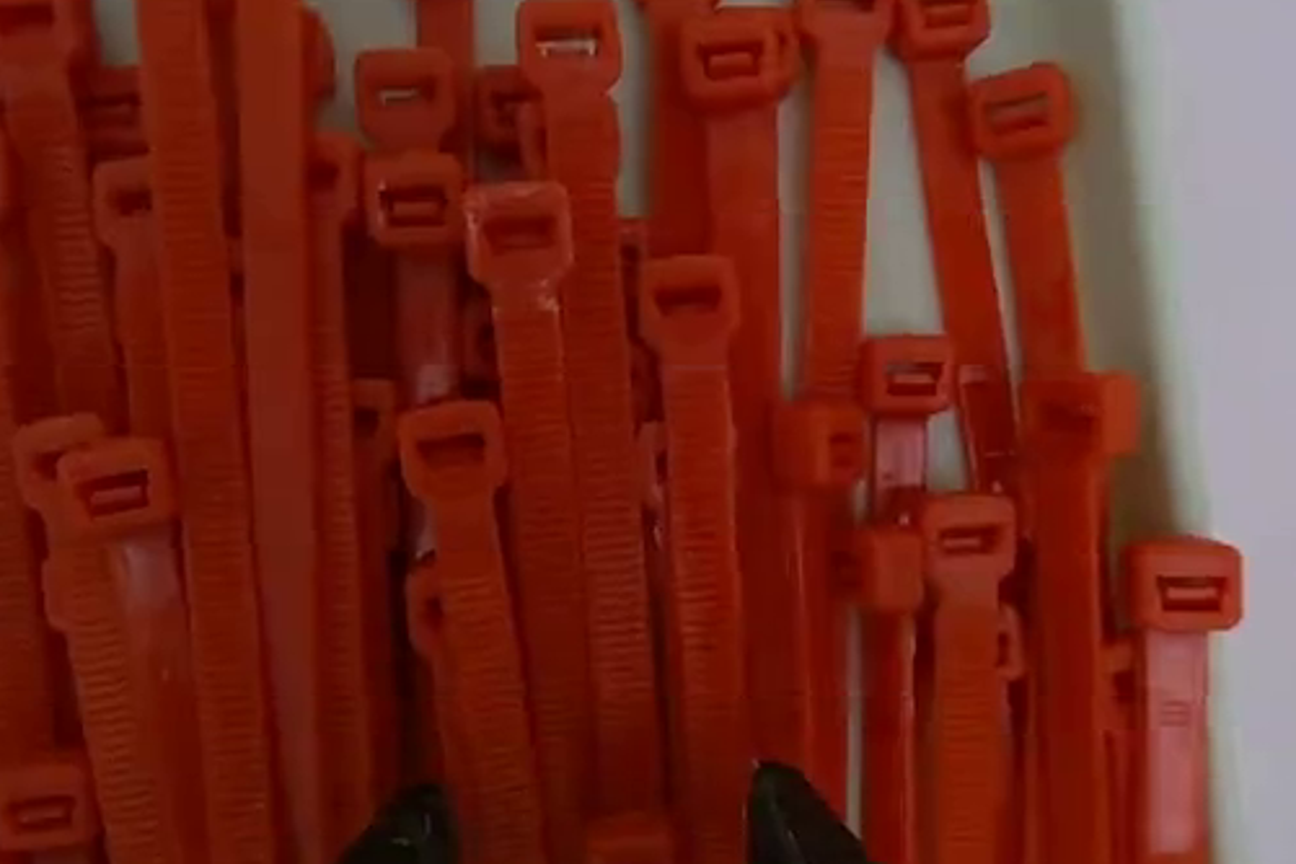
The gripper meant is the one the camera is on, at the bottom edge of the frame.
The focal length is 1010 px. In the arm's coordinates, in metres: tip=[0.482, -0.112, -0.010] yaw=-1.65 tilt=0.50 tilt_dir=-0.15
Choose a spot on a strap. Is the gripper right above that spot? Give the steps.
Strap: pixel (453, 459)
Going straight down, the gripper lands at: (604, 823)
Error right in the picture ≈ -0.014 m
Error up in the picture ≈ 0.034 m
Picture right, in the arm's axes = (cos(yaw), sin(yaw)) = (cos(-1.65), sin(-1.65)) = (-0.079, -0.997)
Picture up, in the arm's axes = (-sin(yaw), cos(yaw)) = (0.997, -0.079)
Move = error right × picture right + error up × picture up = -0.014 × (-0.079, -0.997) + 0.034 × (0.997, -0.079) = (0.035, 0.011) m
New position = tip + move = (0.482, -0.112) + (0.035, 0.011) = (0.517, -0.101) m
Length of the move = √(0.035² + 0.011²) = 0.037 m
Lined up (within 0.02 m)? 0.037 ≥ 0.02, so no
